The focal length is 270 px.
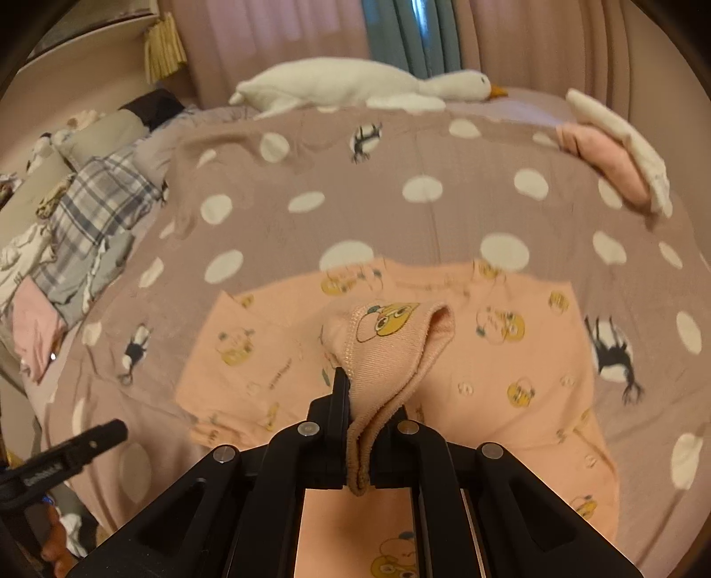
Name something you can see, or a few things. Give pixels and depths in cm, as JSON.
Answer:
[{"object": "white goose plush", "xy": [356, 85], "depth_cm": 52.6}]

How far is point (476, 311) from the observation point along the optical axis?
0.252m

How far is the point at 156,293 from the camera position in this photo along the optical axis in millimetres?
381

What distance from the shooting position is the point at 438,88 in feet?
2.070

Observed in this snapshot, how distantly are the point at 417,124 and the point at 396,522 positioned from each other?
614mm

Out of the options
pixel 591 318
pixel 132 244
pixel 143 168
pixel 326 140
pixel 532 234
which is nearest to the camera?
pixel 591 318

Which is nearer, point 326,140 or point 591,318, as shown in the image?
point 591,318

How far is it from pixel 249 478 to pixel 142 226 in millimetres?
875

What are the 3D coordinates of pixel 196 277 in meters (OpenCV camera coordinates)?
(-0.254, -0.047, 0.386)

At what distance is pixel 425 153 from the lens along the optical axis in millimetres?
438

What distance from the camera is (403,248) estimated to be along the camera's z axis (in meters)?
0.340

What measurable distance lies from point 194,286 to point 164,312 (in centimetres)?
6.3

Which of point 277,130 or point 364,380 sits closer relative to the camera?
point 364,380

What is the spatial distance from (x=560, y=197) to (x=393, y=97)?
0.487 m

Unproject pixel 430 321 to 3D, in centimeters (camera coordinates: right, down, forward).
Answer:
(2.8, 0.6, 9.9)

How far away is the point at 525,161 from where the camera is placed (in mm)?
387

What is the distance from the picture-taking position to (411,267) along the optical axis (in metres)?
0.311

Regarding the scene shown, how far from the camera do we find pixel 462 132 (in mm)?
430
